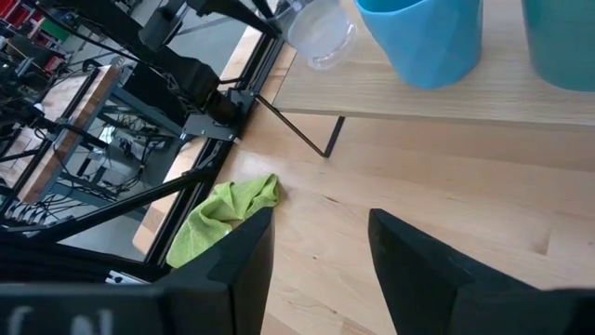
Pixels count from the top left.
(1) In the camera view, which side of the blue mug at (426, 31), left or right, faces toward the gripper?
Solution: left
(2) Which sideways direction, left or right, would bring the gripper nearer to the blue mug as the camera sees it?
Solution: right
